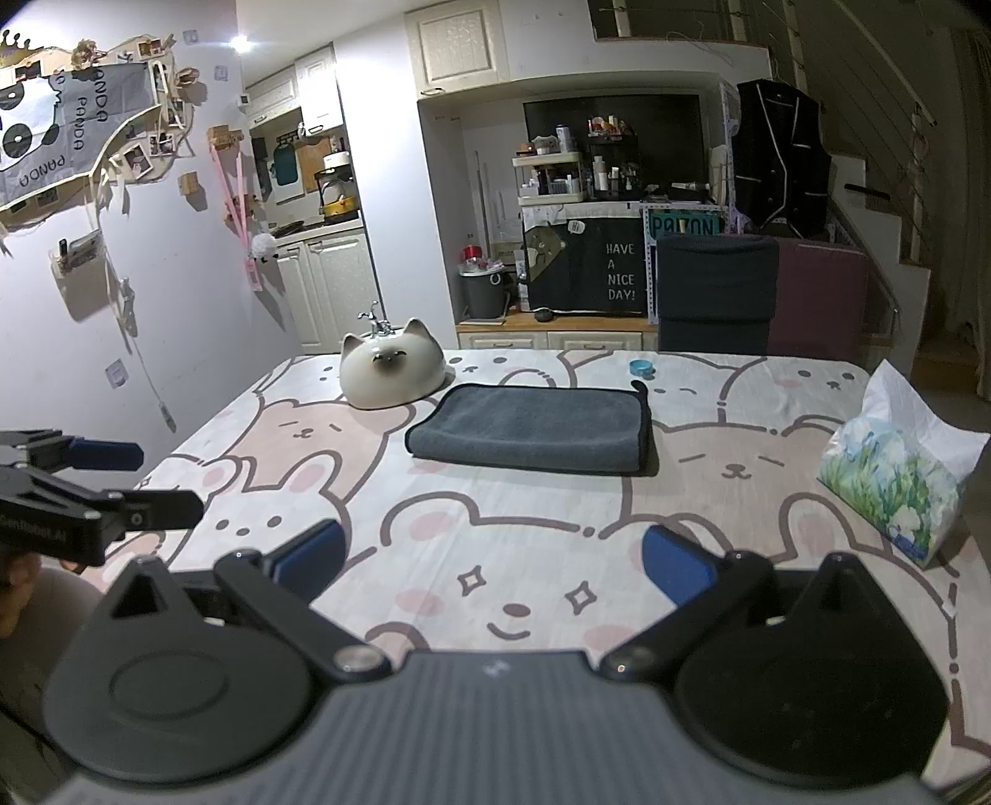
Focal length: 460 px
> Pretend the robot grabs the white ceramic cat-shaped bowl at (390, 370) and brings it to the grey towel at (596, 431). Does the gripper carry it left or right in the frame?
Right.
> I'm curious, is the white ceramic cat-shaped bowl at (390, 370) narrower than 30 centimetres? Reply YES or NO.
YES.
